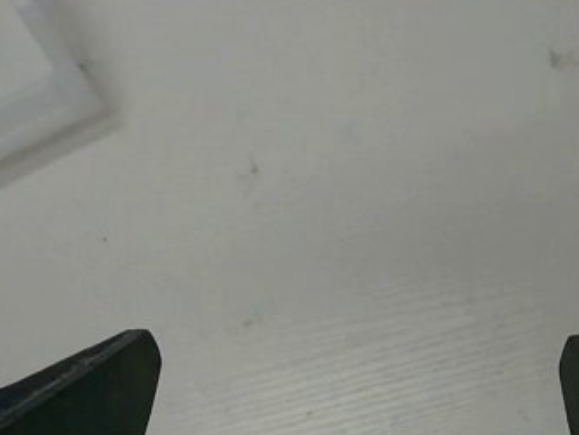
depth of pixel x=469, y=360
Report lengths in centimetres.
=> Its depth is about 35.1 cm.
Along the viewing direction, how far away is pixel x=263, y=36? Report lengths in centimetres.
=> The camera is 44.3 cm from pixel x=263, y=36.
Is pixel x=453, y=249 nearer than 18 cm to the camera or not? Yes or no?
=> no
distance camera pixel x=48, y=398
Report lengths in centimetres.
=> 10.7 cm from the camera.
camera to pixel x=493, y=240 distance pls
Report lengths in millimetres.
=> It's about 370 mm away.
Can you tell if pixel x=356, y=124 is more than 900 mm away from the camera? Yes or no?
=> no
